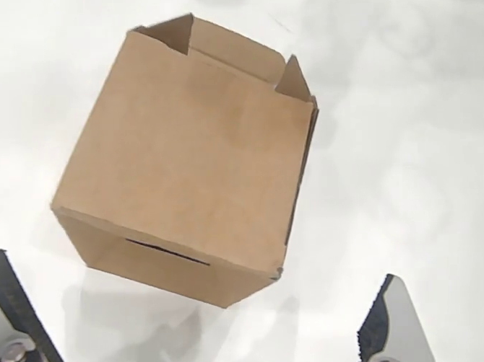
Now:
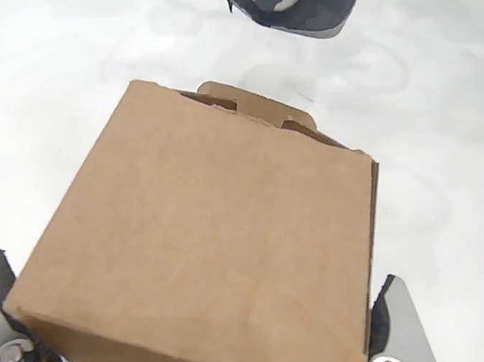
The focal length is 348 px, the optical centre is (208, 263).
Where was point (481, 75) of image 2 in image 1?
[462, 24]
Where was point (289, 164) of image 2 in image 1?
[247, 104]
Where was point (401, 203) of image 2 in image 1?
[358, 142]
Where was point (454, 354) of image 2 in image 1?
[375, 266]
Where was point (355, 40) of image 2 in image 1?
out of view
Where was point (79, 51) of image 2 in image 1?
out of view
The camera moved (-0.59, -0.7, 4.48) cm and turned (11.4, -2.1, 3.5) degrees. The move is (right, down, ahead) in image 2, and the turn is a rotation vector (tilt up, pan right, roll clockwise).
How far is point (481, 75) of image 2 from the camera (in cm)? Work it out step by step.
Match in image 1: (462, 24)
Lens distortion: too large to triangulate
Depth by eye: about 30.0 cm
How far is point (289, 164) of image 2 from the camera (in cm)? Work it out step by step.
Match in image 1: (247, 104)
Lens distortion: small
Corrected for the turn = (247, 104) rotated by (-11.4, 2.1, -3.5) degrees = (250, 179)
Disparity in x = 250 - 289 = -39 px
Pixels from centre = 250 - 208 = 42 px
Depth = (focal length * move right - pixels from centre * move ahead) / disparity = (348 * (-0.59) - 42 * 4.48) / (-39) = (-205.32 - 188.16) / (-39) = -393.48 / (-39) = 10.1 cm
